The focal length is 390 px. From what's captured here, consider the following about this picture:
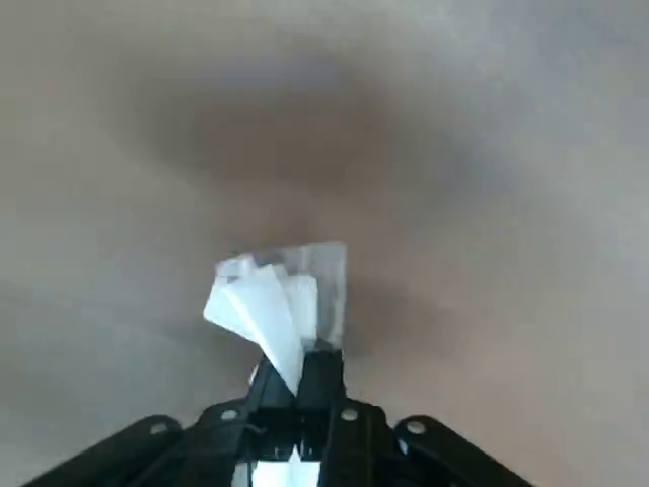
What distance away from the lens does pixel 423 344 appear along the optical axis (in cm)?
17.1

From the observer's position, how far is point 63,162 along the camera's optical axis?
0.446 ft

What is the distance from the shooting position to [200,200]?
0.142 meters

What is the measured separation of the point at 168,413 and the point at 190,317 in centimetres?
6.2

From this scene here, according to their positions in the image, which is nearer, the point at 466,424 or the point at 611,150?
the point at 611,150

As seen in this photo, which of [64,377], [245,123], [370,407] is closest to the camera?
[370,407]

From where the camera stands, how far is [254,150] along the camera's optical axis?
0.134 metres

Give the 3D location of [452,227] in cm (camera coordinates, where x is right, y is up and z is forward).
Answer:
(4.7, 0.7, 14.6)

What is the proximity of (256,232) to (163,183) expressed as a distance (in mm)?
37

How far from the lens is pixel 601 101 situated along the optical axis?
12.6 cm

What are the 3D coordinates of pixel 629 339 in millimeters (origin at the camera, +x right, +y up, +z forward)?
(131, -40, 169)

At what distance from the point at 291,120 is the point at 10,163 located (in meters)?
0.100

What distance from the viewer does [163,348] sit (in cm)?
17.3

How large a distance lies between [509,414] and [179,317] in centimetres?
16.2

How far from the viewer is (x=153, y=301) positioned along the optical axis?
16.2 cm

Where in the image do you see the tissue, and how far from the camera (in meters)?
(279, 294), 0.146 meters

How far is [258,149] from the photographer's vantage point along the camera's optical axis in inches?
5.26

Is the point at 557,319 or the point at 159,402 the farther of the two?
the point at 159,402
